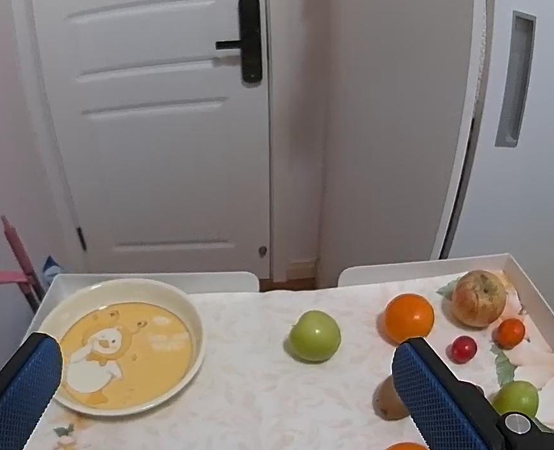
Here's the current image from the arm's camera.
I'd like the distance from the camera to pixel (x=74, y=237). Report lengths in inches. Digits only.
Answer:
55.1
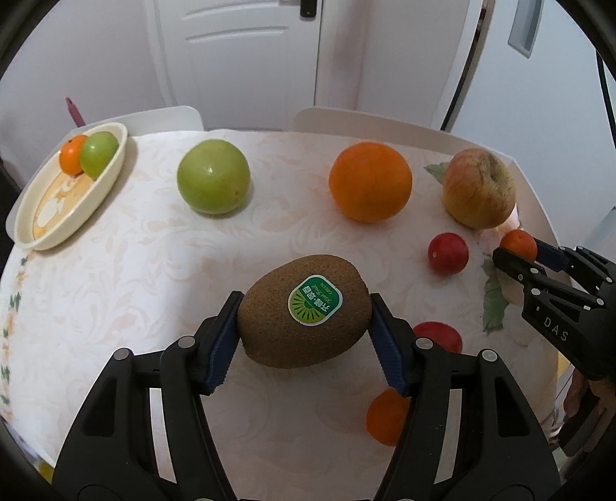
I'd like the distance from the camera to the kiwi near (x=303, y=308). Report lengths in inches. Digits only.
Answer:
3.2
